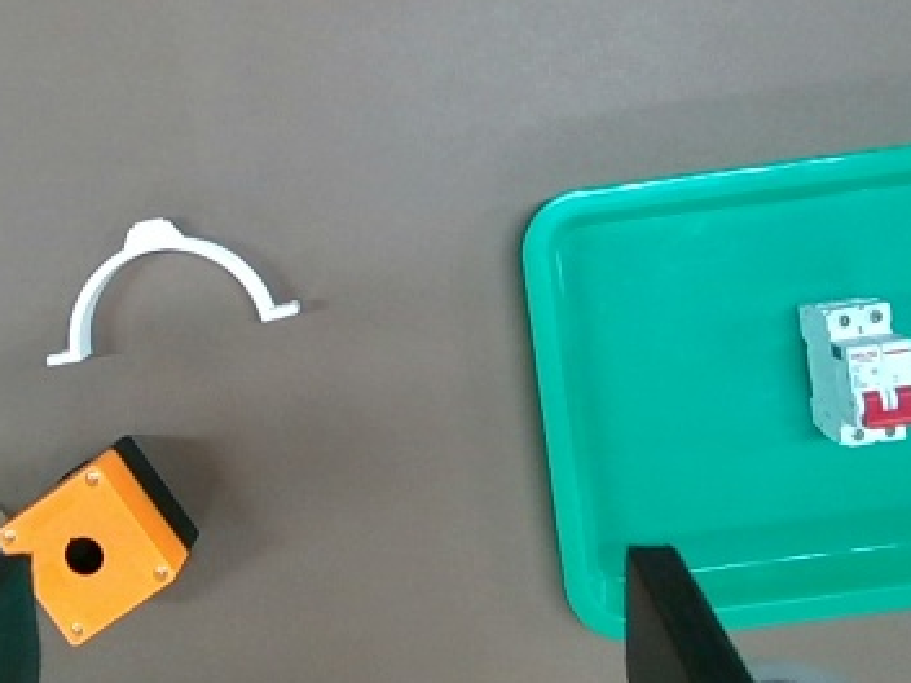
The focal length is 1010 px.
### The breaker at (865,368): nearer than 100 centimetres to the end effector's fingertips? Return a boolean.
True

